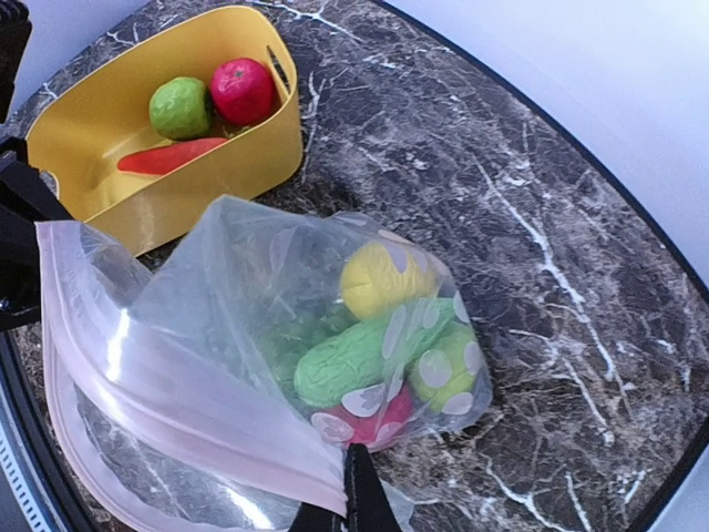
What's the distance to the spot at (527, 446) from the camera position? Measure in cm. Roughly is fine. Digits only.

29

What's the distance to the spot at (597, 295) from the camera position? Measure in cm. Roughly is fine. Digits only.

33

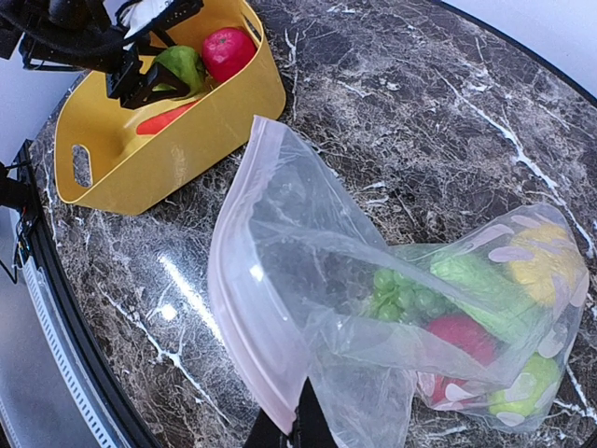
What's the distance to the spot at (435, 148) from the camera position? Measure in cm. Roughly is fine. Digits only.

31

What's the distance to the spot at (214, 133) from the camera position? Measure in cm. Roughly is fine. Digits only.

32

